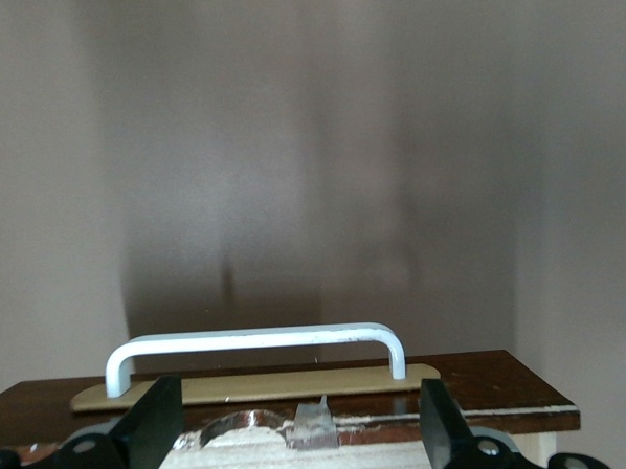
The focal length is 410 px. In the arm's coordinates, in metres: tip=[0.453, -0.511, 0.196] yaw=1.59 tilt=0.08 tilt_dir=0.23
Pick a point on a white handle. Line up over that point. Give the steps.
White handle: at (349, 332)
Going straight down, the gripper lands at: (307, 324)
Offset right in the image ≈ 0.023 m
Offset up in the image ≈ -0.004 m
Image right, in the arm's axes = (cos(yaw), sin(yaw)) = (cos(1.59), sin(1.59)) = (-0.019, 1.000)
Image up, in the arm's axes = (-sin(yaw), cos(yaw)) = (-1.000, -0.019)
Move = offset right × image right + offset up × image up = 0.023 × (-0.019, 1.000) + (-0.004) × (-1.000, -0.019) = (0.004, 0.023) m
Target = tip + move = (0.453, -0.511) + (0.004, 0.023) = (0.457, -0.488) m
Distance to move = √(0.004² + 0.023²) = 0.023 m
Lined up before the move (within 0.02 m)? 0.023 ≥ 0.02, so no
